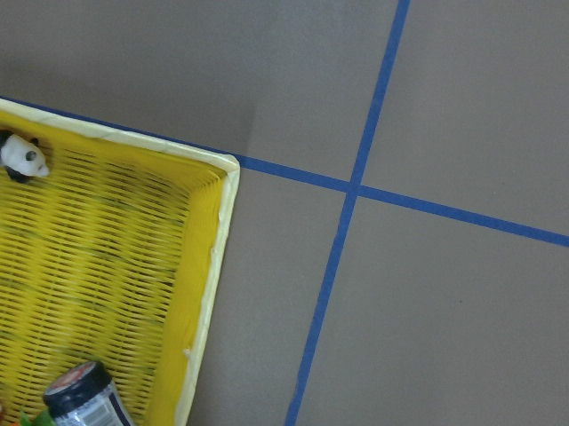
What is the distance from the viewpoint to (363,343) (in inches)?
15.05

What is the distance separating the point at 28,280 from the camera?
1.143ft

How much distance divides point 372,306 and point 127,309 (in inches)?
8.62

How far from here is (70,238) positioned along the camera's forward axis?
0.348m

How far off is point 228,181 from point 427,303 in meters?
0.224

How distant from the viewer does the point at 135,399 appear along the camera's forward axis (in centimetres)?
36.1

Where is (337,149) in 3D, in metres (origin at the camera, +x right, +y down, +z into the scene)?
(0.047, -0.056, 0.367)

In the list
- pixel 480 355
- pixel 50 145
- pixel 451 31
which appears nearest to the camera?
pixel 50 145

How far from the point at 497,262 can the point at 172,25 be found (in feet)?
1.190

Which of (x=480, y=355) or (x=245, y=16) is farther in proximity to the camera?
(x=480, y=355)

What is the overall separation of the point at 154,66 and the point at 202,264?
17.8cm

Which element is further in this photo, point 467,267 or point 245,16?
point 467,267

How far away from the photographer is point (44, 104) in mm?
348

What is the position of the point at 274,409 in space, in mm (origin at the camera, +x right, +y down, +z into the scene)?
(-10, 184, 381)

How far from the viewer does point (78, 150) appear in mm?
331

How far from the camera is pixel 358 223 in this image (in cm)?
37.3

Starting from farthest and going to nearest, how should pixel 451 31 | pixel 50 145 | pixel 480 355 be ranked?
pixel 480 355 > pixel 451 31 > pixel 50 145

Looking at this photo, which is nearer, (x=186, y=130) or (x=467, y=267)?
(x=186, y=130)

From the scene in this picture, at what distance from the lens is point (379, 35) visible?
0.361 meters

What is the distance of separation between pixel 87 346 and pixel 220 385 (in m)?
0.122

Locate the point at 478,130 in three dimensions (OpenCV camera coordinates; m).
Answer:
(0.177, -0.074, 0.373)

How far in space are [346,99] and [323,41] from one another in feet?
0.178

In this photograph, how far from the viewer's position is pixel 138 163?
1.063 feet
